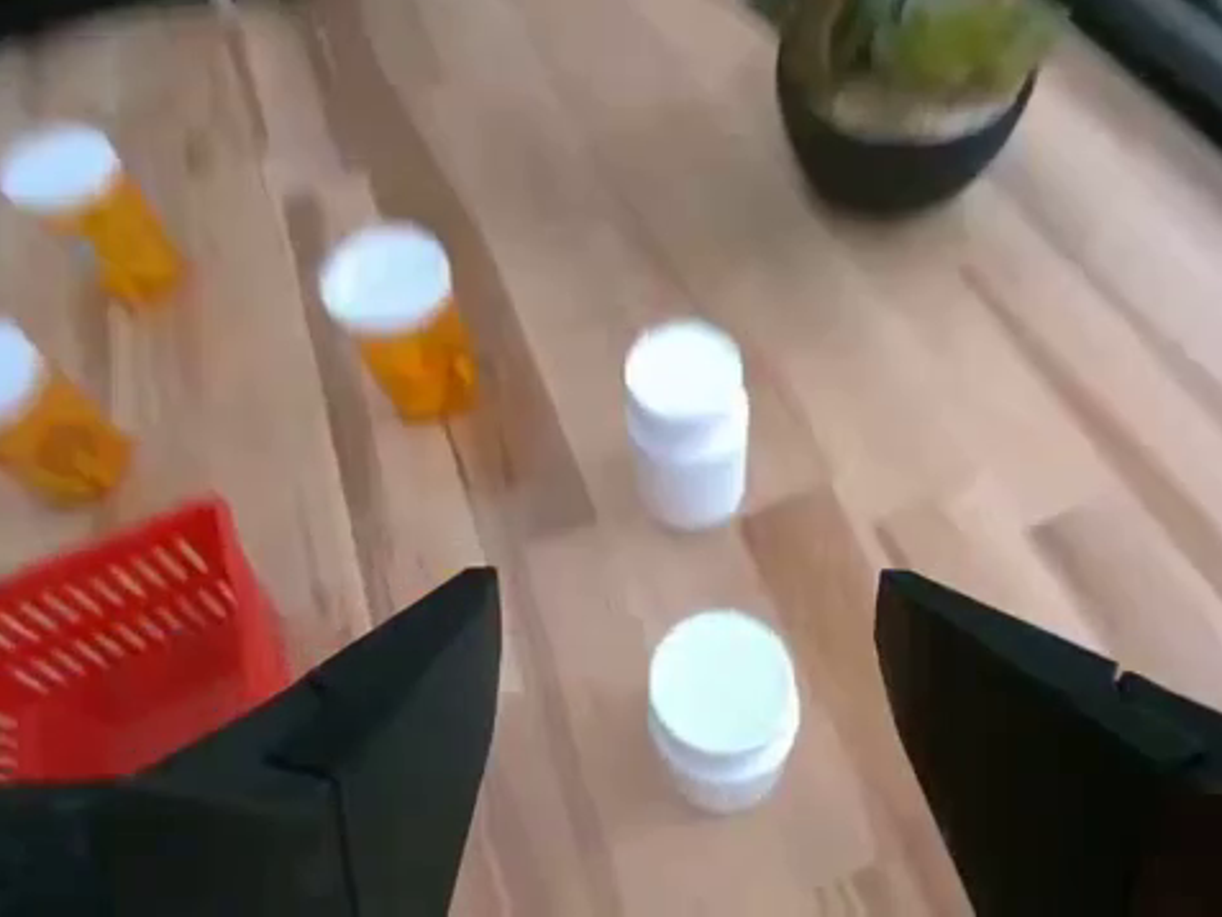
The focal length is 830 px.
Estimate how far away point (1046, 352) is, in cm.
32.4
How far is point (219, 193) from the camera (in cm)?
41.9
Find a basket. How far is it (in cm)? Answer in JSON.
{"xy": [57, 674], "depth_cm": 27.6}
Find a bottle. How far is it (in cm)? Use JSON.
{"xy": [685, 365], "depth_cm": 24.9}
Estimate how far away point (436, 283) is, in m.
0.286
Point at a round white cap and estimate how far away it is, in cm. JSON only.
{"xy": [388, 275], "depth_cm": 28.9}
